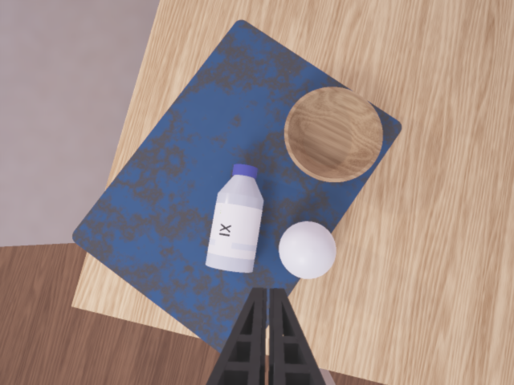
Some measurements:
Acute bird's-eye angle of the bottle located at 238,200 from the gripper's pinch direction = 82°
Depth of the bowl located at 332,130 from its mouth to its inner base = 3.6cm
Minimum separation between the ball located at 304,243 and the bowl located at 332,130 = 5.1cm
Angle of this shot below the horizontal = 83°
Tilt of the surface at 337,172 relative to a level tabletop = 57°
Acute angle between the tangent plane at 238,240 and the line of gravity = 75°
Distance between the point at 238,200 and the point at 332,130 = 16.6cm
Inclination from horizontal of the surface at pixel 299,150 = 54°
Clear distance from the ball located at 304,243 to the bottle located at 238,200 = 2.7cm
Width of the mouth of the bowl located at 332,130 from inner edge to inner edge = 11.1cm
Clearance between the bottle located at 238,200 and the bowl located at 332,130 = 4.2cm
